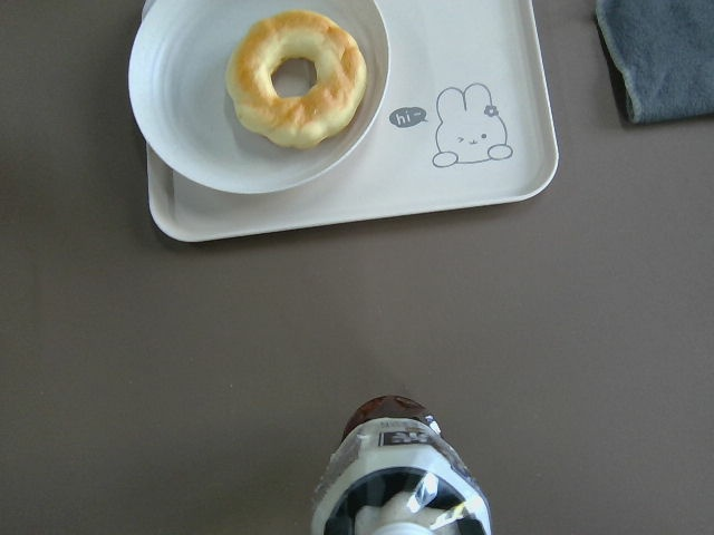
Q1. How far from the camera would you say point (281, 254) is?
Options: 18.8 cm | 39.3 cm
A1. 39.3 cm

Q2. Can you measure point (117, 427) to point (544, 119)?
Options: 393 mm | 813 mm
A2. 393 mm

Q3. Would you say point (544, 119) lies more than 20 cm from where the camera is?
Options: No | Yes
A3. Yes

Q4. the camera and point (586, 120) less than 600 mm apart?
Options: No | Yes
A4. Yes

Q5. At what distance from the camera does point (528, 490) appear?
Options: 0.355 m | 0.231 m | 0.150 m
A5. 0.355 m

